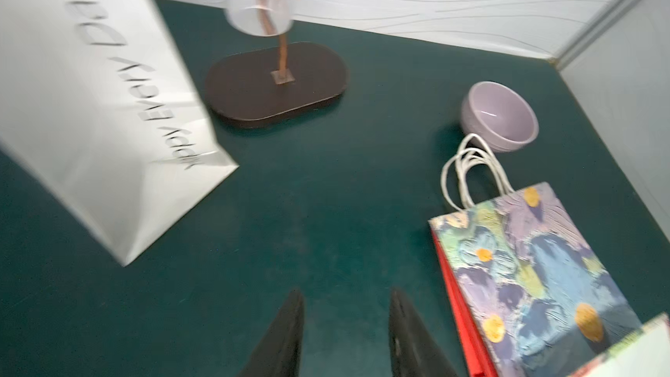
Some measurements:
The lateral and vertical move bringing the gripper in line with the bag at pixel <90, 108> is 0.166 m to the left and 0.038 m up.
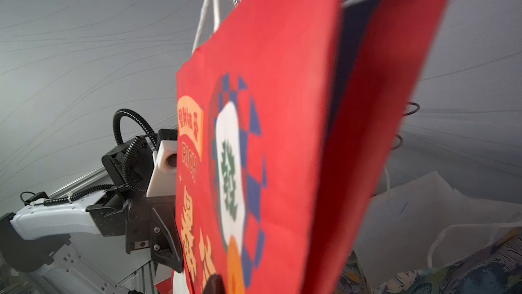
The lateral and vertical move bringing the gripper in line with the bag at pixel <427, 293> is 0.234 m to the right and 0.158 m down.
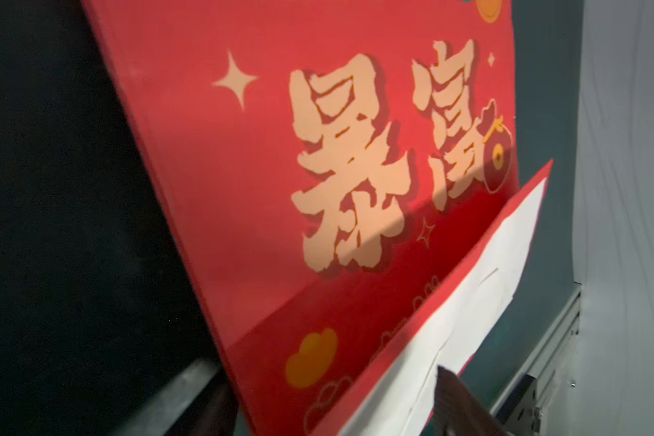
The lateral and vertical move bringing the gripper in line with the bag at pixel <309, 61> is 0.008 m to the left and 0.081 m up.
